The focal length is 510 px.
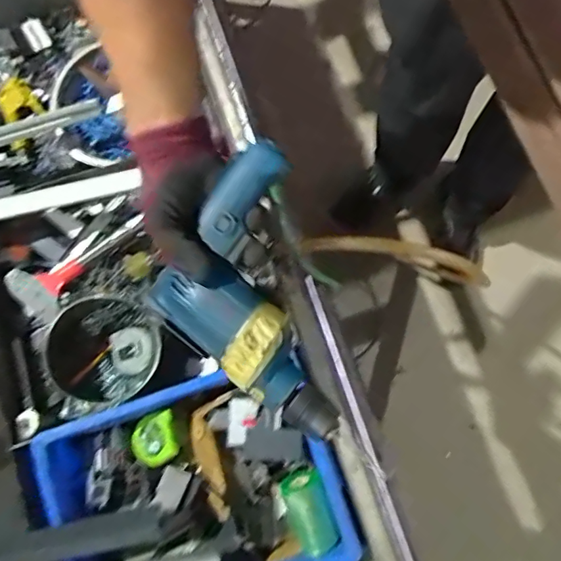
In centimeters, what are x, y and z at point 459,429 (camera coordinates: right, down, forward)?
(43.0, 35.9, 121.3)

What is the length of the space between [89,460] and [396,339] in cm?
78.0

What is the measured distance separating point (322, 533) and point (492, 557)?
2.372 ft

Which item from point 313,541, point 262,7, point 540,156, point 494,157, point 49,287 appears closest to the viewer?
point 540,156

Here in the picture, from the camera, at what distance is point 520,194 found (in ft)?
3.713

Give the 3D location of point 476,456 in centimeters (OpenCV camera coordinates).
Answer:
(46.4, 41.7, 119.5)

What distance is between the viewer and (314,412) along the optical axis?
41.1 centimetres

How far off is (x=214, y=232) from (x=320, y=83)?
118.7 cm

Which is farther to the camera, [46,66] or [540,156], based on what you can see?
[46,66]

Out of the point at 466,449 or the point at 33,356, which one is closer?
the point at 33,356

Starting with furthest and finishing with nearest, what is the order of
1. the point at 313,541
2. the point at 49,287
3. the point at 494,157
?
the point at 494,157, the point at 49,287, the point at 313,541

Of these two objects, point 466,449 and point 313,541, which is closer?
point 313,541

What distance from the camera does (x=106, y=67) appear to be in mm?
805

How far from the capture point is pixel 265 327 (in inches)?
16.00

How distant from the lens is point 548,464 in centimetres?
118.0

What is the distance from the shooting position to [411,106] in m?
0.722

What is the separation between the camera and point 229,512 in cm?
64.7

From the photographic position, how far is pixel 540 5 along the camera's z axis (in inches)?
15.53

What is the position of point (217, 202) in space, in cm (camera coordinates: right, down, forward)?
(-5.5, -6.8, 43.9)

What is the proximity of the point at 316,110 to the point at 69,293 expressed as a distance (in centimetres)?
98.7

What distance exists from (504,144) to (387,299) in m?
0.442

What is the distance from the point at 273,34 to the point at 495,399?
3.737ft

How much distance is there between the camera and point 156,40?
0.386 metres
